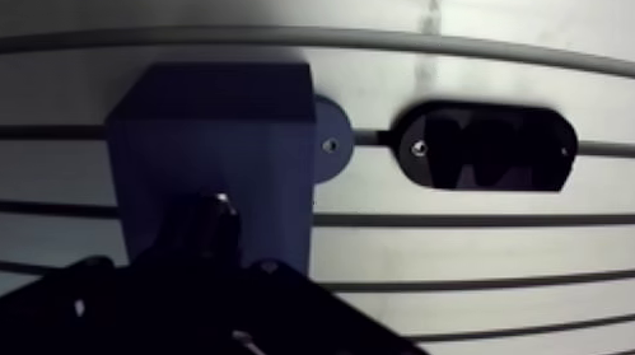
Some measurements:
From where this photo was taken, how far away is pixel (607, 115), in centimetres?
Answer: 24.0 cm
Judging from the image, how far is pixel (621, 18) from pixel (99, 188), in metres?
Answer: 0.299 m
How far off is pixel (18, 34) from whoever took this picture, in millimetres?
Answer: 203 mm
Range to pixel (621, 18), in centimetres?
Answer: 21.3 cm
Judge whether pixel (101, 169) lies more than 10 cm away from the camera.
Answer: yes
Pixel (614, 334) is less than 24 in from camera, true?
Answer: yes
